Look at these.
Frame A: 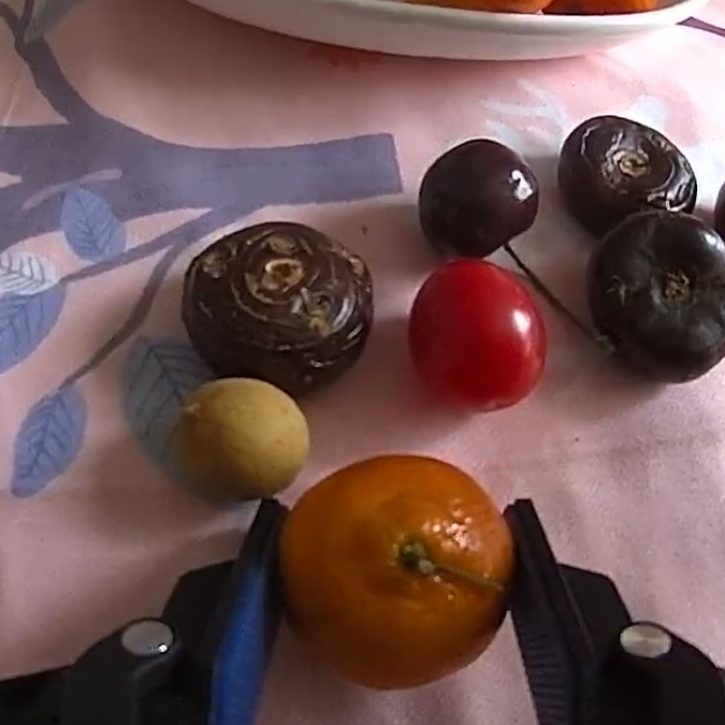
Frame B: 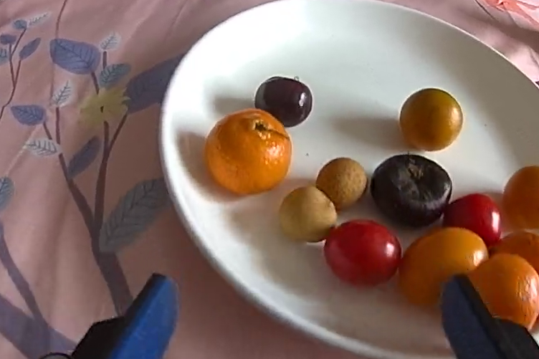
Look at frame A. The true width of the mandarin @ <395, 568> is 3.6 centimeters.
